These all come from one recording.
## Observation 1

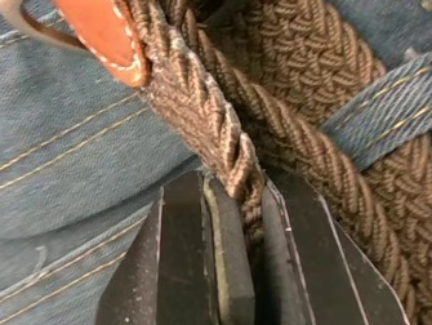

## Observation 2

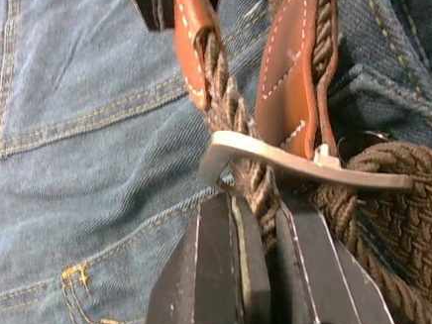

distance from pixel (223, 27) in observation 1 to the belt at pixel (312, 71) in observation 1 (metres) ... 0.02
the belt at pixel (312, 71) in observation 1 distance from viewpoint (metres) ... 0.10
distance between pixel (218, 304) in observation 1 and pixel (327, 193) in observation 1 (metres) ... 0.03
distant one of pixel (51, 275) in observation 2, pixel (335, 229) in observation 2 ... pixel (51, 275) in observation 2
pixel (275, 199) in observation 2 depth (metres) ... 0.08
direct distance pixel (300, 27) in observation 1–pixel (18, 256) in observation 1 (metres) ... 0.11
